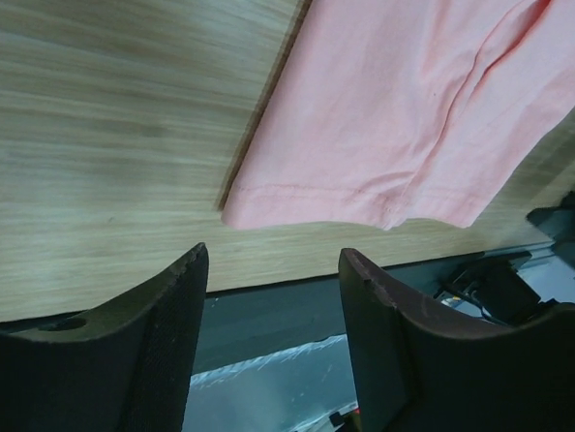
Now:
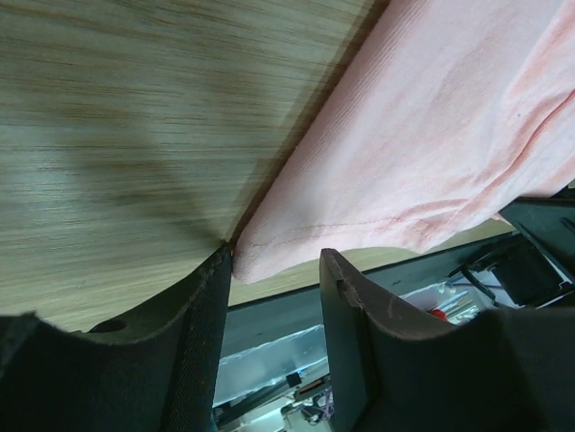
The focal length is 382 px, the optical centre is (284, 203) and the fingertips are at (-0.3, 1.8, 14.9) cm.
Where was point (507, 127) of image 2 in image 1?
[428, 105]
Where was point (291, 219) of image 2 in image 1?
[270, 174]
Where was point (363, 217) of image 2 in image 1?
[329, 183]
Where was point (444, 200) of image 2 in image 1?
[395, 173]
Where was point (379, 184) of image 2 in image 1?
[337, 148]
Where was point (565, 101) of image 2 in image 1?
[465, 82]
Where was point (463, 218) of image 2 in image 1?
[413, 191]
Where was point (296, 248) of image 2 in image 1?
[277, 205]
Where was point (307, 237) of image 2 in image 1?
[285, 196]
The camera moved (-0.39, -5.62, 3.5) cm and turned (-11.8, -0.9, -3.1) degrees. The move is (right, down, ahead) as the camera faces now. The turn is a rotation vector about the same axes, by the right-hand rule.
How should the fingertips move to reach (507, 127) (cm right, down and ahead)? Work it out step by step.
Match in image 1: (428, 105)
Lens distortion: small
Corrected for the turn = (428, 105) rotated by (11.8, 0.9, 3.1) degrees = (454, 23)
Disparity in y = 23 - 127 = -104 px
Pixels from centre = 23 - 203 = -180 px
Depth = (focal length × move down - pixels from centre × move ahead) / disparity = (382 × (-5.62) - (-180) × 3.5) / (-104) = (-2146.84 - (-630)) / (-104) = -1516.84 / (-104) = 14.6 cm
Right of the camera = (x - centre x) × depth / focal length = (507 - 284) × 14.6 / 382 = 8.5 cm
Down from the camera = (y - centre y) × depth / focal length = (127 - 203) × 14.6 / 382 = -2.9 cm
From the fingertips = (right, down, depth) - fingertips = (8.5, -2.9, 14.6) - (-0.3, 1.8, 14.9) = (8.8, -4.7, -0.3) cm
Between the fingers? no
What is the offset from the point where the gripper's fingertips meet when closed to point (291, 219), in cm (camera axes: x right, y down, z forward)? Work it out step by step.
Match in image 1: (270, 174)
Lens distortion: small
Corrected for the turn = (270, 174) rotated by (11.8, 0.9, 3.1) degrees = (279, 92)
Disparity in y = 92 - 219 = -127 px
Pixels from centre = 92 - 203 = -111 px
Depth = (focal length × move down - pixels from centre × move ahead) / disparity = (382 × (-5.62) - (-111) × 3.5) / (-127) = (-2146.84 - (-388.5)) / (-127) = -1758.34 / (-127) = 13.8 cm
Right of the camera = (x - centre x) × depth / focal length = (291 - 284) × 13.8 / 382 = 0.3 cm
Down from the camera = (y - centre y) × depth / focal length = (219 - 203) × 13.8 / 382 = 0.6 cm
From the fingertips = (right, down, depth) - fingertips = (0.3, 0.6, 13.8) - (-0.3, 1.8, 14.9) = (0.6, -1.2, -1.1) cm
Between the fingers? maybe
